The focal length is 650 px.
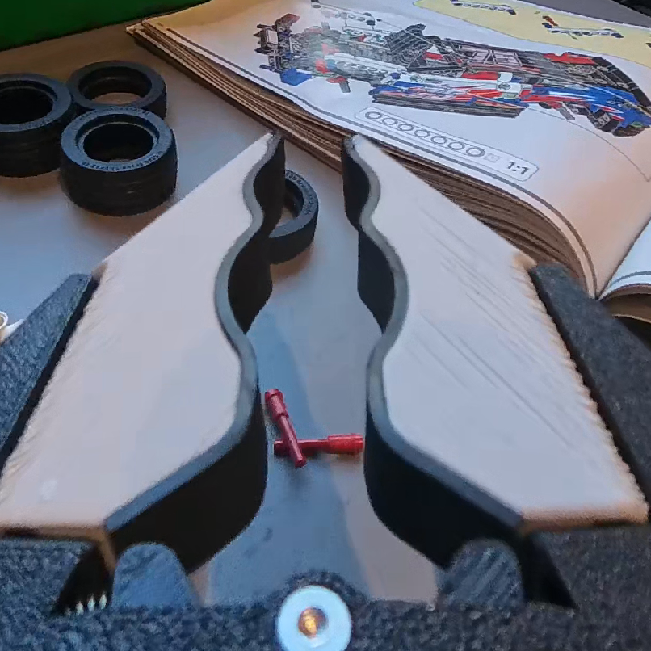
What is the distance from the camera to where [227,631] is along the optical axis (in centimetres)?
5.6

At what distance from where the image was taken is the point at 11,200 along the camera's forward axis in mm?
244

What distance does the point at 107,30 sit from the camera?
0.323 m

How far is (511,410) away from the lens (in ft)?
0.256

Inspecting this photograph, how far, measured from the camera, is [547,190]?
0.231m

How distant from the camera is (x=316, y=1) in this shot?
0.341m

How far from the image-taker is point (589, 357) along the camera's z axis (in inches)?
3.31

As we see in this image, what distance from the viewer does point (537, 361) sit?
84mm

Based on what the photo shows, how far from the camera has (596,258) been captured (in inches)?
9.11
